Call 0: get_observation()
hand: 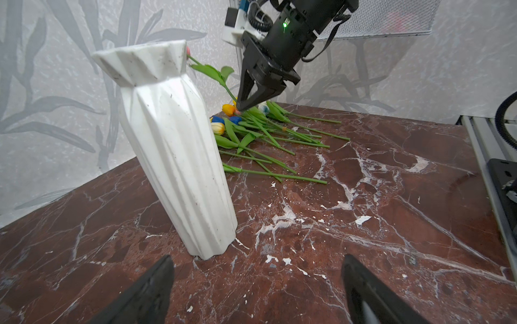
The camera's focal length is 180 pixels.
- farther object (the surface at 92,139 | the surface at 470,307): the surface at 92,139
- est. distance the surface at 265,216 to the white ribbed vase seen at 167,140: 20.0 centimeters
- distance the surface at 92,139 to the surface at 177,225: 42.2 centimeters
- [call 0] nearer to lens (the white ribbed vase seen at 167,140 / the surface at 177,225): the white ribbed vase seen at 167,140
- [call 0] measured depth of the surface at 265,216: 30.4 centimeters
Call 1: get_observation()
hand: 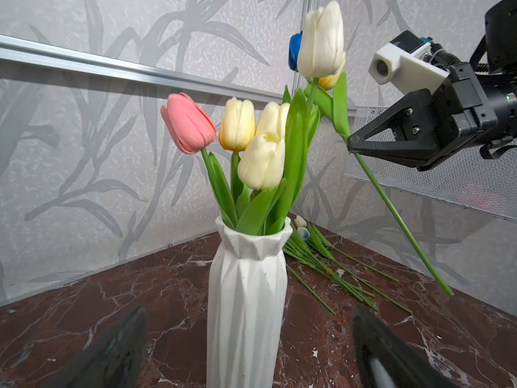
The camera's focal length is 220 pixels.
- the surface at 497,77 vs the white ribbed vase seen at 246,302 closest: the white ribbed vase seen at 246,302
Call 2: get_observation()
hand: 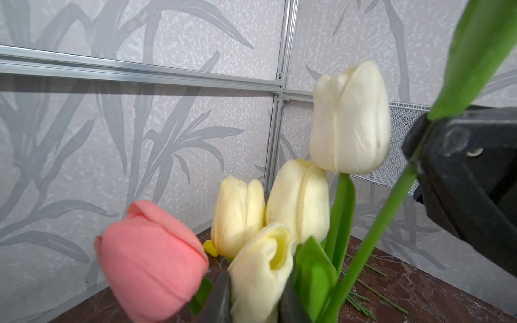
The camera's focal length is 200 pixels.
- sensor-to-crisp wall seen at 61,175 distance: 33.0 centimeters
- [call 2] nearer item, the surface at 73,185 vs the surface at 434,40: the surface at 73,185
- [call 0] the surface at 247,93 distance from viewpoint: 31.6 centimeters
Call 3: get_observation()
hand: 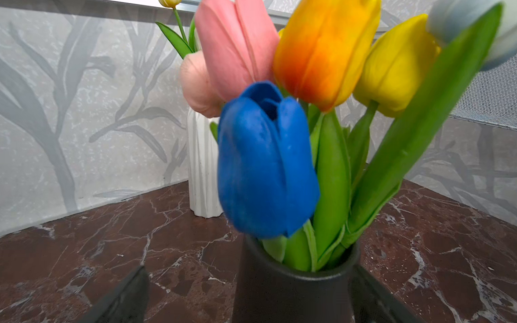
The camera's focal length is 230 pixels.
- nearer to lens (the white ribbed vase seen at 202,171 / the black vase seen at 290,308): the black vase
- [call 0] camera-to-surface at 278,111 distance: 63.5 centimeters
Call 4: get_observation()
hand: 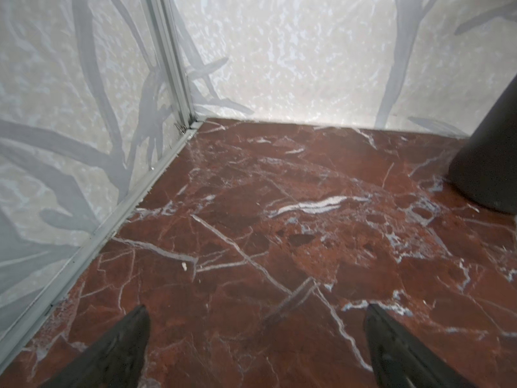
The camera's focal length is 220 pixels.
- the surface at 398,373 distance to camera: 7.7 centimeters
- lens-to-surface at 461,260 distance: 20.9 centimeters
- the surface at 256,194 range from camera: 28.1 centimeters
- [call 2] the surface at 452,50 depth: 7.3 centimeters
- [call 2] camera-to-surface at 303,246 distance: 9.3 centimeters
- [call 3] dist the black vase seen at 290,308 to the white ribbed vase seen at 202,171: 33.3 centimeters
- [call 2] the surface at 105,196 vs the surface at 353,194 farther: the surface at 105,196
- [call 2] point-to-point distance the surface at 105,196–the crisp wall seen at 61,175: 8.0 centimeters
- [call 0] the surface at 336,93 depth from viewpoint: 65.1 centimeters
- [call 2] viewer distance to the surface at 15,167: 28.7 centimeters
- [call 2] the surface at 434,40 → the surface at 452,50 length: 58.6 centimeters
